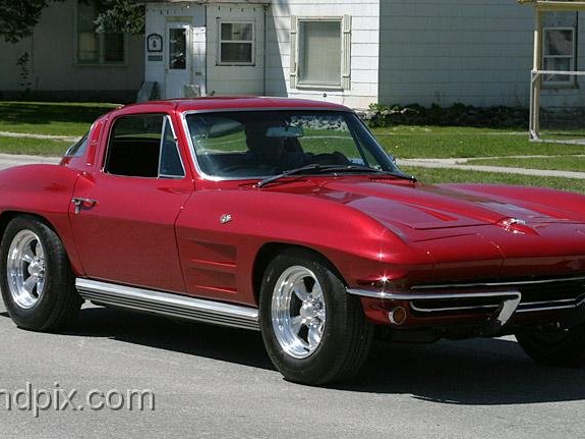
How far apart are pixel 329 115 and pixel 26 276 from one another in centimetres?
217

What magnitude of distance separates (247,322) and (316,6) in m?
28.6

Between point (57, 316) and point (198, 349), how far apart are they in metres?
0.97

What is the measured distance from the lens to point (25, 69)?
4847 cm

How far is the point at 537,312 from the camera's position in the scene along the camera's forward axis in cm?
713

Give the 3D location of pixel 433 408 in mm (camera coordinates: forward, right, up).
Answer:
(7007, 691, -925)

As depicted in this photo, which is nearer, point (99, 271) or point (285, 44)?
point (99, 271)

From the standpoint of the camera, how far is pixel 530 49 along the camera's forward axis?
3658cm

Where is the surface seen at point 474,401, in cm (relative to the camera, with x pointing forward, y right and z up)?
(717, 91, -91)

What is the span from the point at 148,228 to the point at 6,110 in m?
33.7

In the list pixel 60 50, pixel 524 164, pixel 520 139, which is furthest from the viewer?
pixel 60 50

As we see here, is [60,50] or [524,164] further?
[60,50]

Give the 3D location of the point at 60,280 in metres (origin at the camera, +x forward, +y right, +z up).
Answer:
(8.76, -1.41, -0.37)

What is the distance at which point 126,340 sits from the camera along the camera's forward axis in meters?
8.88

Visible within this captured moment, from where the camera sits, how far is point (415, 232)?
698 centimetres

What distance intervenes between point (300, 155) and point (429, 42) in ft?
88.7

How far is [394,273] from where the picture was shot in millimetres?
6756

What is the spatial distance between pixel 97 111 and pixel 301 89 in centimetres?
797

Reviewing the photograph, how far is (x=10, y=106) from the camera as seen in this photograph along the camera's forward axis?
4311cm

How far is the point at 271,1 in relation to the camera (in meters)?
37.0

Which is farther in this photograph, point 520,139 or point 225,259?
point 520,139

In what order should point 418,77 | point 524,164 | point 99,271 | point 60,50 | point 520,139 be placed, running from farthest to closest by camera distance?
point 60,50 > point 418,77 > point 520,139 > point 524,164 > point 99,271

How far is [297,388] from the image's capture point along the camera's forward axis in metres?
7.39
